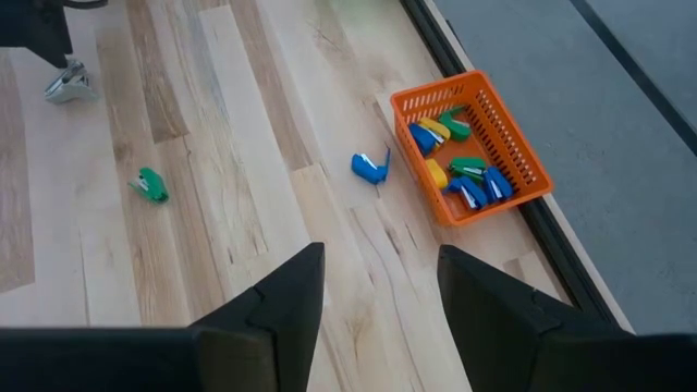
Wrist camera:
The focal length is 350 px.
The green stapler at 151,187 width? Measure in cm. about 2.6 cm
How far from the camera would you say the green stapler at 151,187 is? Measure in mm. about 363 mm
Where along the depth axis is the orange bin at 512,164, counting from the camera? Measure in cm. about 37.7 cm
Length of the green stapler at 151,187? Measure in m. about 0.039 m
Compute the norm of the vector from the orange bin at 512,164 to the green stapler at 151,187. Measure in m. about 0.379 m
